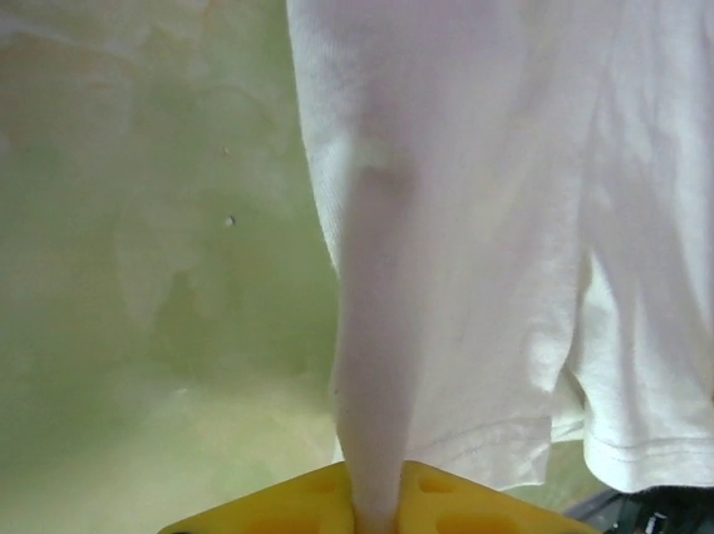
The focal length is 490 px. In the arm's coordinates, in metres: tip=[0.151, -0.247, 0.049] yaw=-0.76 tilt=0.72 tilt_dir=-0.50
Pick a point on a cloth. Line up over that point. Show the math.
Cloth: at (472, 251)
Where the gripper would land: (283, 382)
Error right in the image ≈ 0.059 m
Error up in the image ≈ 0.026 m
Image right, in the arm's axes = (cos(yaw), sin(yaw)) = (cos(-0.76), sin(-0.76)) = (0.725, -0.689)
Image up, in the arm's axes = (-sin(yaw), cos(yaw)) = (0.689, 0.725)
Move = error right × image right + error up × image up = 0.059 × (0.725, -0.689) + 0.026 × (0.689, 0.725) = (0.061, -0.022) m
Goal = tip + move = (0.151, -0.247) + (0.061, -0.022) = (0.212, -0.269) m
Distance to move = √(0.061² + (-0.022)²) = 0.065 m
Lined up already (within 0.02 m)? 0.065 ≥ 0.02, so no
